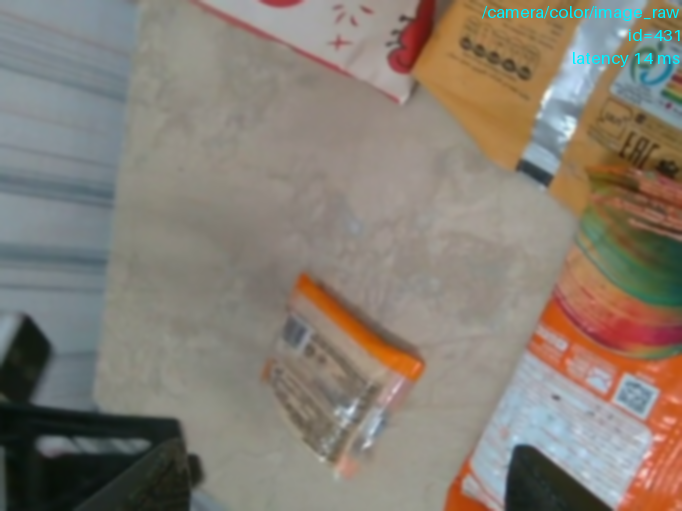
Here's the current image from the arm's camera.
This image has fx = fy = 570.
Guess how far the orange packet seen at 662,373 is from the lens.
Roughly 7.0 inches from the viewpoint.
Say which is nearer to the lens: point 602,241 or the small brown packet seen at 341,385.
Point 602,241 is closer to the camera.
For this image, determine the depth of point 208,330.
Roughly 16.6 inches from the viewpoint.
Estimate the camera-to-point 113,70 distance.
24.0 inches, roughly.
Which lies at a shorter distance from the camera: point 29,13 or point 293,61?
Point 293,61 is closer.
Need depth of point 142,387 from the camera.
About 19.4 inches from the camera.
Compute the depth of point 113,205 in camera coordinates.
Roughly 22.2 inches.
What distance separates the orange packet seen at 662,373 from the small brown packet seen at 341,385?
I get 6.3 inches.
